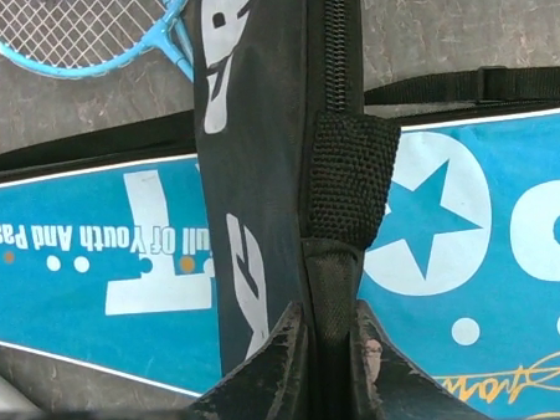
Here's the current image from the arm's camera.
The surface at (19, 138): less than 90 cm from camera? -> yes
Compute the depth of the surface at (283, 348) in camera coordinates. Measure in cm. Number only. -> 10.4
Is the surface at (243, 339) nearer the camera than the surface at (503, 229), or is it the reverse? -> surface at (243, 339)
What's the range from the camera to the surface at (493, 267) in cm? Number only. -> 32.8
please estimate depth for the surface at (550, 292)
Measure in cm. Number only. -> 31.9
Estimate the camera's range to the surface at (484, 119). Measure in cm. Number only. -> 32.6
